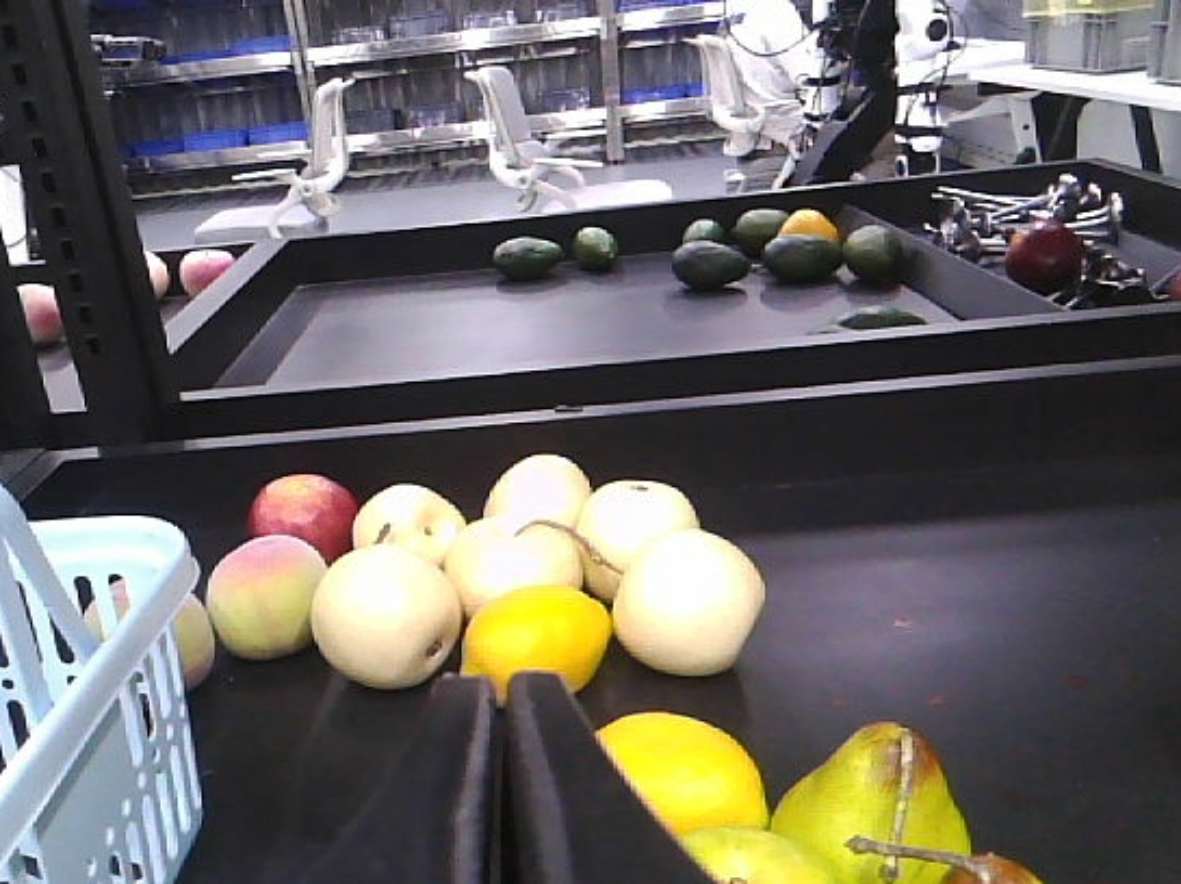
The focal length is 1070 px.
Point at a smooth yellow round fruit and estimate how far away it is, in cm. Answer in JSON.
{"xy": [536, 627], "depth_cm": 57.5}
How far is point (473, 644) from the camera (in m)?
0.58
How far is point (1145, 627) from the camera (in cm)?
60.6
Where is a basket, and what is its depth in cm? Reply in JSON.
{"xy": [3, 807], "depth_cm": 32.0}
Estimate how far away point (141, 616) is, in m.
0.42
